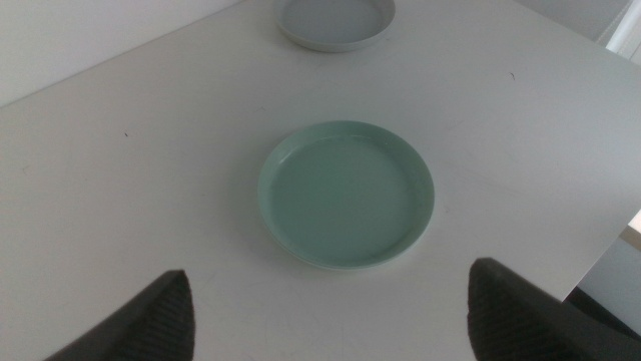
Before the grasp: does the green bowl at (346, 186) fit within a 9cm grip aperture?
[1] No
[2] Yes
1
